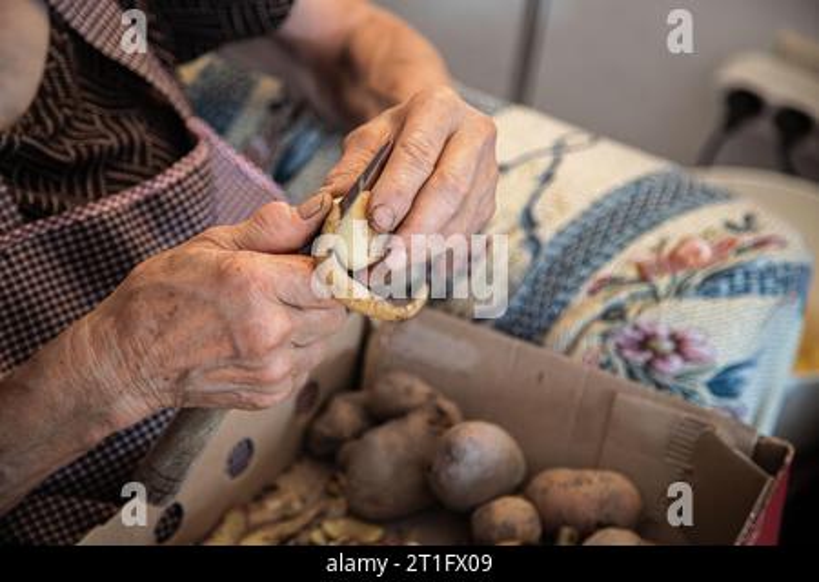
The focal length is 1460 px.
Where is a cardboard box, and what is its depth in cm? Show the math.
Position in the image: (537, 424)
Endpoints: (90, 533), (788, 446)
Apparent size = √((788 − 90)² + (533 − 446)²) = 703 px
Actual size ≈ 46.4 cm
Depth = focal length × actual size / apparent size = 1460 × 46.4 / 703 = 96.4 cm
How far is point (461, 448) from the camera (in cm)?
93.4
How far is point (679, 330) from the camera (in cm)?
99.9
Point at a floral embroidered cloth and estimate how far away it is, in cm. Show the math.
Position in the image: (616, 257)
Endpoints: (201, 66), (796, 339)
Apparent size = √((796 − 201)² + (339 − 66)²) = 655 px
Actual size ≈ 46.6 cm
Depth = focal length × actual size / apparent size = 1460 × 46.6 / 655 = 103.9 cm
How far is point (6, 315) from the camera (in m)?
0.879
